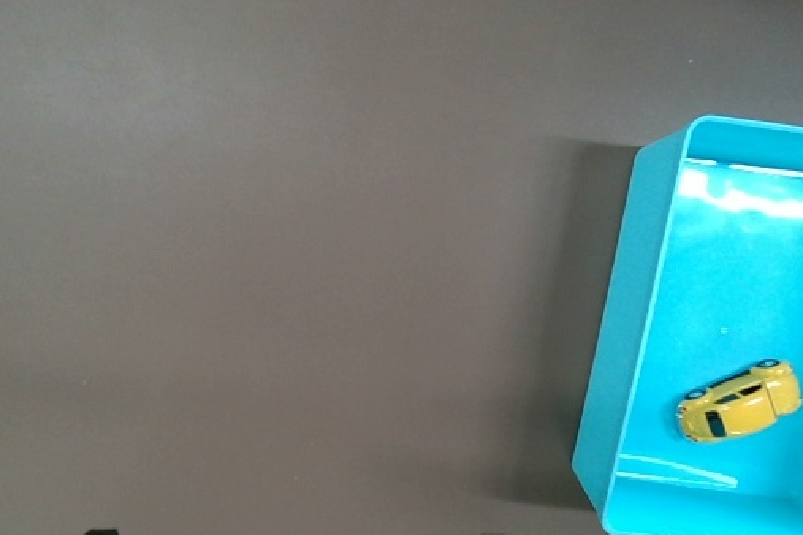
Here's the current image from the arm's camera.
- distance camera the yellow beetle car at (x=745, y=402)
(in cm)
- Relative to the camera, the yellow beetle car at (x=745, y=402) sits at a depth of 52.6cm.
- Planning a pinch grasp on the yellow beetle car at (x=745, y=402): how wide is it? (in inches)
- The breadth of the yellow beetle car at (x=745, y=402) is about 2.0in.
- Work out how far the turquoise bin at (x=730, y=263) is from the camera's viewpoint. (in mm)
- The turquoise bin at (x=730, y=263) has a depth from the camera of 539mm.
